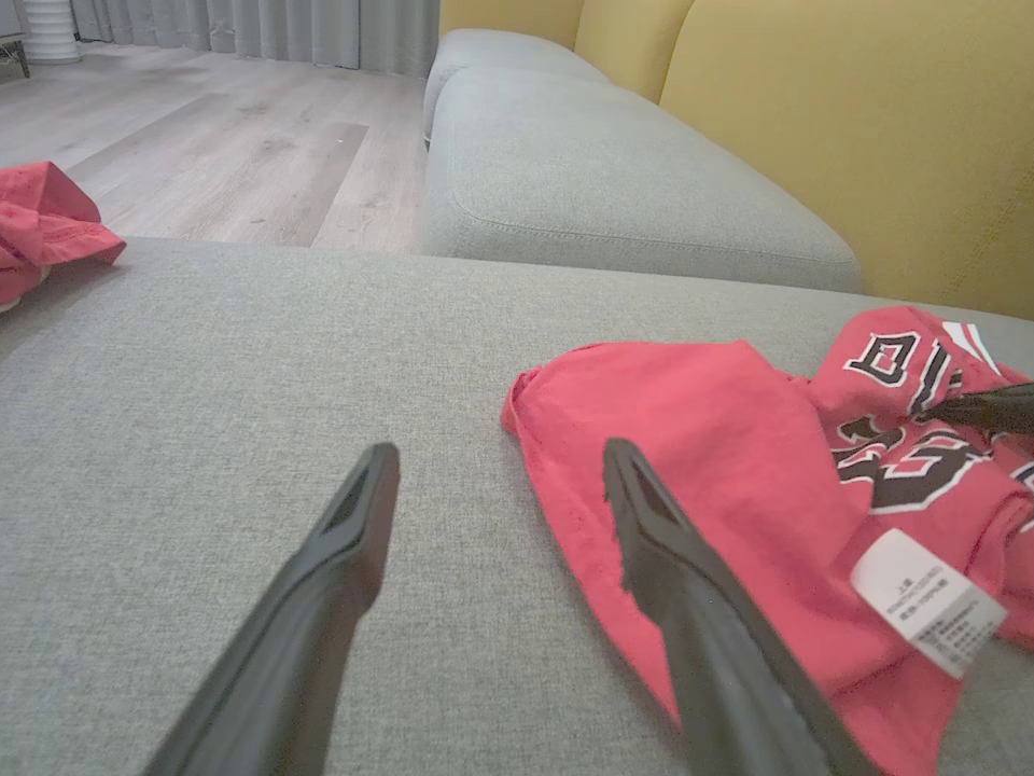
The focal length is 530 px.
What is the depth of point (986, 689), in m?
0.180
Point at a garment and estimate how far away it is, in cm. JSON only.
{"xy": [797, 461], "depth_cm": 21.2}
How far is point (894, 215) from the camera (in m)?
0.685
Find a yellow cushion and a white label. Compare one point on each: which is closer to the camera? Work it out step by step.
Yellow cushion: pixel (955, 122), depth ≈ 60.6 cm
White label: pixel (926, 599), depth ≈ 16.3 cm
Depths: 16.3 < 60.6
Answer: white label
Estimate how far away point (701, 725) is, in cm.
6.6
